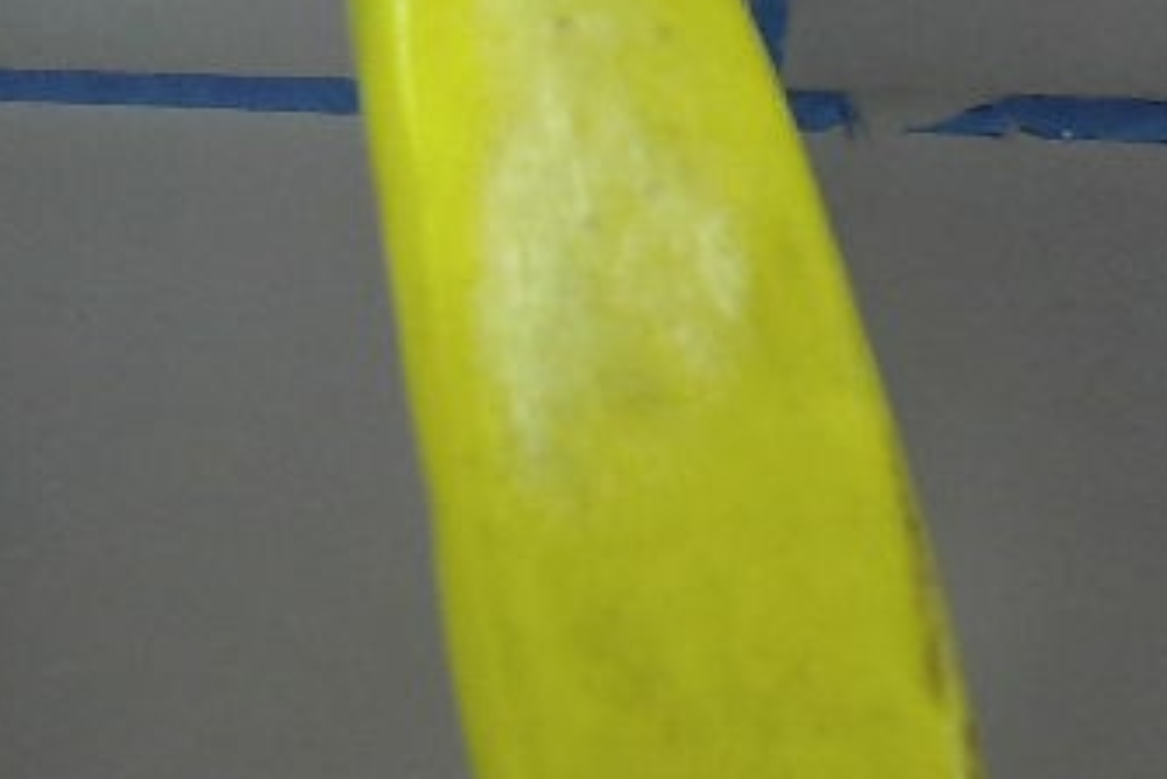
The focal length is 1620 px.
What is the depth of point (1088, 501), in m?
0.358
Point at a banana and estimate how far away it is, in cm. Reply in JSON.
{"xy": [704, 651], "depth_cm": 12.0}
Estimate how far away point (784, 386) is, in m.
0.125
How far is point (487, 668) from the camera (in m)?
0.125
